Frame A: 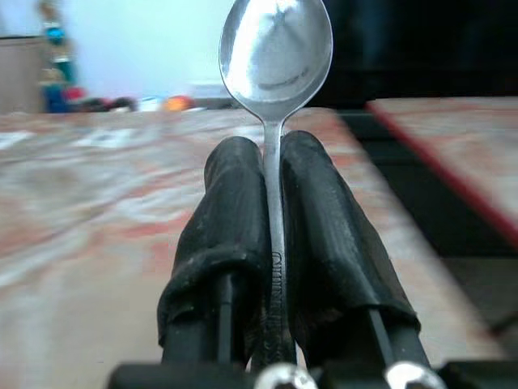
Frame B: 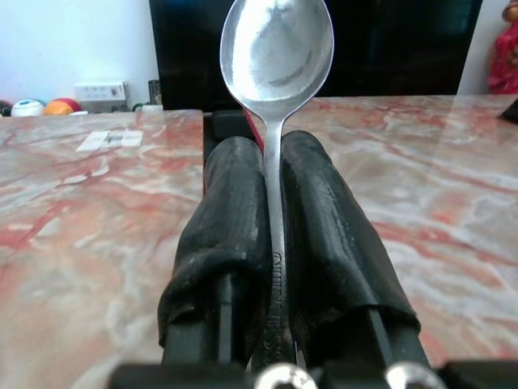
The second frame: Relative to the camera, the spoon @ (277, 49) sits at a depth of 11.3 centimetres.
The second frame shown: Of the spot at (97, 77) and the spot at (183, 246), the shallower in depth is the spot at (183, 246).
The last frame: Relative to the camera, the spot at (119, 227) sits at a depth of 27.8 centimetres.
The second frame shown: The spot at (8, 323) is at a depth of 18.7 centimetres.
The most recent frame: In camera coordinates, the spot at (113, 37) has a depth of 88.7 centimetres.
